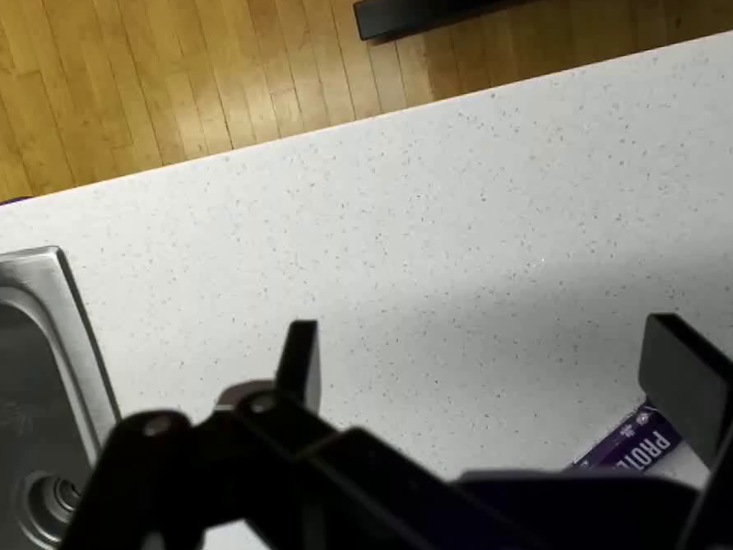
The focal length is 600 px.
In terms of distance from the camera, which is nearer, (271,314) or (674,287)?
(674,287)

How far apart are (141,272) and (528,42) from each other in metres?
1.004

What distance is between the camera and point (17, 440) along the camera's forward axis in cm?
58.3

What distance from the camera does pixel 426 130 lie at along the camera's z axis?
451 mm

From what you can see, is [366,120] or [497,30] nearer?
[366,120]

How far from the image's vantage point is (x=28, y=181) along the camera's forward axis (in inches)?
57.29

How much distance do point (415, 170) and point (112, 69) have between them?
3.801ft

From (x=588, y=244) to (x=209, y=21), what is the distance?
112.7cm

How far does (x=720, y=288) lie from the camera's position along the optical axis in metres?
0.444

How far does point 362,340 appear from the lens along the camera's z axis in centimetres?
49.6

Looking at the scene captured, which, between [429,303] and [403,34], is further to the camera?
[403,34]

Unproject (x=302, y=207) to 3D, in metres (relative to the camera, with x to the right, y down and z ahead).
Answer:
(-0.051, -0.054, 0.479)

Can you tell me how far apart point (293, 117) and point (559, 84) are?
972 millimetres

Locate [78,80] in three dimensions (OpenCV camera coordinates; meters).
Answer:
(-0.661, -0.447, 1.379)

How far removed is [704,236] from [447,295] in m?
0.191

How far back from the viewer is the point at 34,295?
0.533 metres

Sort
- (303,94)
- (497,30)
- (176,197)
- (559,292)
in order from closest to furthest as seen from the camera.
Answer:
(559,292) < (176,197) < (497,30) < (303,94)

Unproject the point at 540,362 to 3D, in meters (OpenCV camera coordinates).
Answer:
(0.139, 0.070, 0.477)

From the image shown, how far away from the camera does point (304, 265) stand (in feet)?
1.606

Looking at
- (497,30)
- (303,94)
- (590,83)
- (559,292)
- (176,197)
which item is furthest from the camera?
(303,94)

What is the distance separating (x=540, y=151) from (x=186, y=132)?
3.611 ft

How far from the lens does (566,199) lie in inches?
17.57

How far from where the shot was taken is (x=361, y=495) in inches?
3.28
